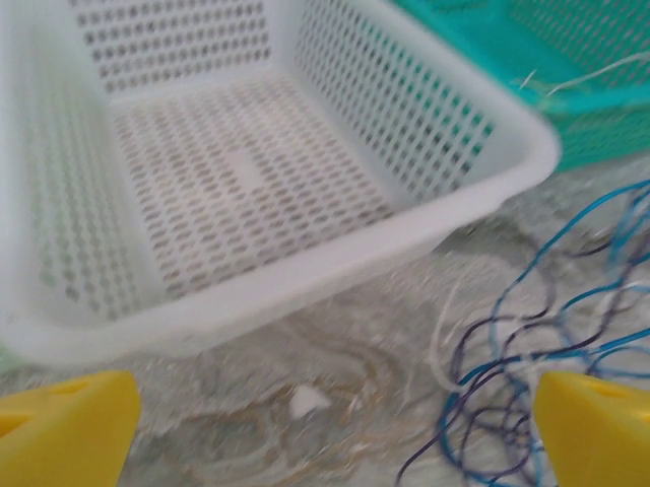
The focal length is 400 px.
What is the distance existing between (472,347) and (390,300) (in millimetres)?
58

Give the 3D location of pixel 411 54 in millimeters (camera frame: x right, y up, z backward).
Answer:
(56, 130, -270)

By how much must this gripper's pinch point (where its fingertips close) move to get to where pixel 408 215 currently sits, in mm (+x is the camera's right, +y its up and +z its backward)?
(32, 47, -76)

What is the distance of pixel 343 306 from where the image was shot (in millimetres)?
260

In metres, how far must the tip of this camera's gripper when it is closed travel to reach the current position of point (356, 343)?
0.155

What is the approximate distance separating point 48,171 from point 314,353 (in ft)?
0.603

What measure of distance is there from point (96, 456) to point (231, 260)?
19.5 cm

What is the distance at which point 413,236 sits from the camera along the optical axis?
0.538 feet

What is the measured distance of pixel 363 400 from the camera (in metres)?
0.224

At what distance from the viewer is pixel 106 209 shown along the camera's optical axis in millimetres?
267

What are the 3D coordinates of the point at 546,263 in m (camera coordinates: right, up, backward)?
(0.157, -0.014, -0.287)

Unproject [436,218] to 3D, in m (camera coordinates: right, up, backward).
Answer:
(0.045, 0.011, -0.170)

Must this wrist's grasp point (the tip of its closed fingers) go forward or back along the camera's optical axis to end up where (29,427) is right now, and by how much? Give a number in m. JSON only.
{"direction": "back", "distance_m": 0.028}

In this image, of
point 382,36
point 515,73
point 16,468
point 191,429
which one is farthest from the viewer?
point 515,73

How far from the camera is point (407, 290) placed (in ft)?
0.882

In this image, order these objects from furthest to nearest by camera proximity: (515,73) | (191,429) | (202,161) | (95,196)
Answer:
(515,73), (202,161), (95,196), (191,429)

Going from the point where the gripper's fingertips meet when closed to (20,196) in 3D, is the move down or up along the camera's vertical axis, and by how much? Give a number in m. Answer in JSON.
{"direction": "up", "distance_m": 0.057}

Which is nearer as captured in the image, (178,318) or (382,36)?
(178,318)

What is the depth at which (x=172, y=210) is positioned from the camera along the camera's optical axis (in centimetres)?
29.9

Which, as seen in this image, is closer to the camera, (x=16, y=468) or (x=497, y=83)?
(x=16, y=468)

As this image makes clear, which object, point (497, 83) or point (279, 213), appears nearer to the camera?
point (497, 83)

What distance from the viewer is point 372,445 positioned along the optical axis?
0.210m

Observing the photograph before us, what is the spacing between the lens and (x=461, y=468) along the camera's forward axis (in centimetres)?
20.5

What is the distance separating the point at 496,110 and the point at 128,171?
0.274 meters

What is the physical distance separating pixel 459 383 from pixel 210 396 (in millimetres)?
143

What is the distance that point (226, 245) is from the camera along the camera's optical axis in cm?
27.9

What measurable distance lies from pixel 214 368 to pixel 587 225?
0.294m
